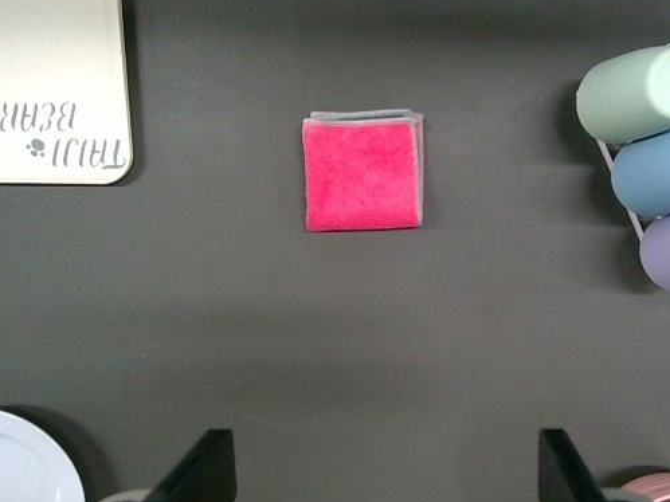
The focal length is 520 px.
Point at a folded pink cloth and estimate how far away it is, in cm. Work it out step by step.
Location: (361, 171)
Edges: (362, 111), (366, 229)
Span in pixels = √((366 − 362)² + (229 − 111)²) = 118 px
Real span ≈ 12.1 cm
Depth = focal length × real span / span in pixels = 520 × 12.1 / 118 = 53.3 cm
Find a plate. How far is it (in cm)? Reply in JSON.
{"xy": [18, 482], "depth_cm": 61.1}
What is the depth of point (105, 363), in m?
0.59
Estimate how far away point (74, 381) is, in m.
0.60
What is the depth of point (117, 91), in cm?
54.1
